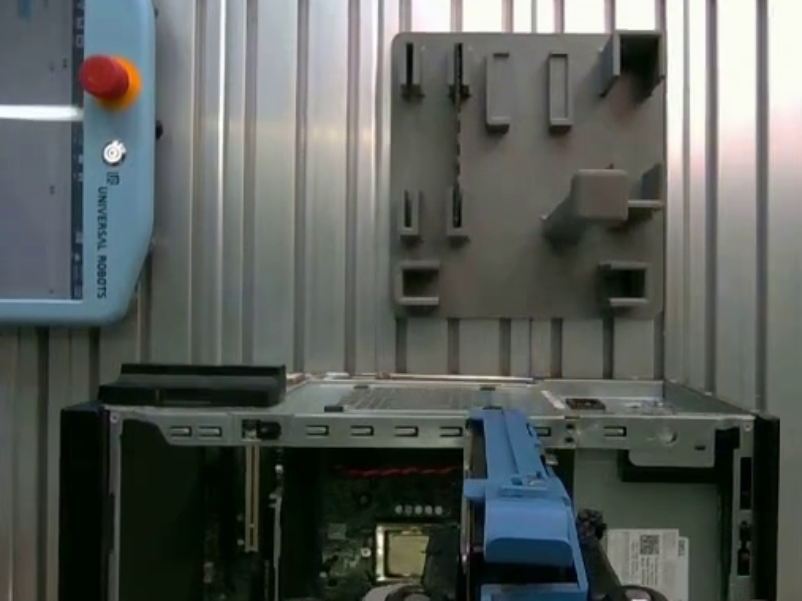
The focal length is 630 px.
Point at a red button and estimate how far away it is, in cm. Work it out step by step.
Position in the image: (105, 78)
Endpoints: (105, 56), (105, 98)
Size in pixels = 98 − 56 = 42 px
Physical size ≈ 2.8 cm
Distance = focal length × physical size ÷ size in pixels = 630 × 2.8 ÷ 42 = 42.0 cm
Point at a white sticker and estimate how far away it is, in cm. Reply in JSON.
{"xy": [646, 557], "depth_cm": 32.6}
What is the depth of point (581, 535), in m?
0.153
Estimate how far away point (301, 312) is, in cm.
47.7
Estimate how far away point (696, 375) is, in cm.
48.2
